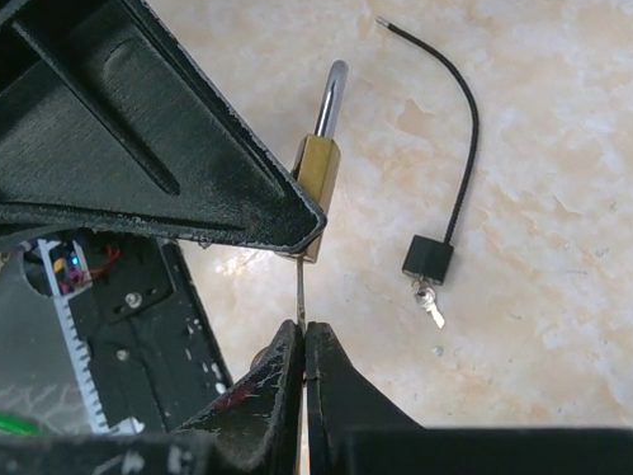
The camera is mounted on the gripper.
Camera-to-spot at 201,295 range in centimetres? Round it. Return JSON.
Answer:
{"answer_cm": 49}
Could you figure out which of the spot at 567,24 and the spot at 247,196 is farther away? Return JSON.
Answer:
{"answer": "spot at 567,24"}
Can you see whether the spot at 218,135 or the spot at 410,13 is farther from the camera? Return JSON.
Answer:
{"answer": "spot at 410,13"}
Depth-wise, which is further back, the spot at 284,52 or the spot at 301,371? Return JSON.
Answer:
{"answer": "spot at 284,52"}
Next, the distance between the spot at 247,196 and the spot at 284,52. [centimetres] Round it. Return JSON.
Answer:
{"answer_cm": 44}
